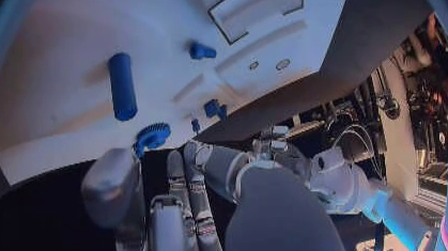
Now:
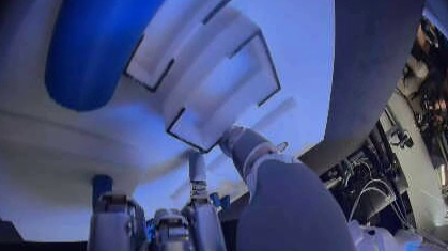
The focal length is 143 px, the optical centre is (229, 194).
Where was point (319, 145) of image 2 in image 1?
[313, 75]
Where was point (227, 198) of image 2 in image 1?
[224, 107]
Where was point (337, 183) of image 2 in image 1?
[319, 125]
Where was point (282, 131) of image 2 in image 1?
[289, 48]
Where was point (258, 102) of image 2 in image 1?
[283, 11]
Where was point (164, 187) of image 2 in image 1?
[171, 82]
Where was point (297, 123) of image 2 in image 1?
[302, 45]
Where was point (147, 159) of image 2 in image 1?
[167, 44]
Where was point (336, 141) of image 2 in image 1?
[329, 78]
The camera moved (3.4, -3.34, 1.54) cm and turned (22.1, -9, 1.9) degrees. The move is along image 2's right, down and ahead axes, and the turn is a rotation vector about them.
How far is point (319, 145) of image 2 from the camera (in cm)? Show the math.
In image 1: (313, 75)
Lens distortion: too large to triangulate
Estimated depth ≈ 25.6 cm
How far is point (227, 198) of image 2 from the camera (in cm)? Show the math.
In image 1: (224, 107)
Lens distortion: too large to triangulate
Estimated depth ≈ 25.6 cm
